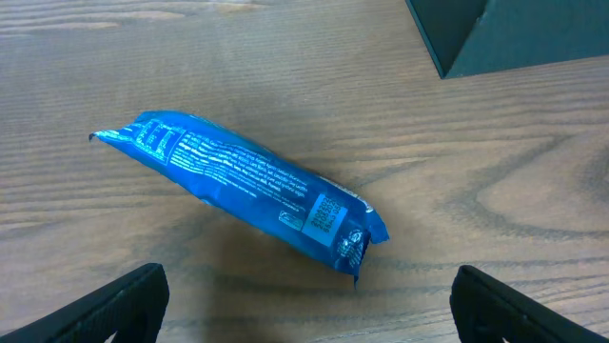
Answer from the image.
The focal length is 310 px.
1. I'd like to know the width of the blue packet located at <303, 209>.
Around 0.043 metres
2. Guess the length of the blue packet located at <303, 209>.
Around 0.155 metres
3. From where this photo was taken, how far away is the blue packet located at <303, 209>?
Around 0.165 metres
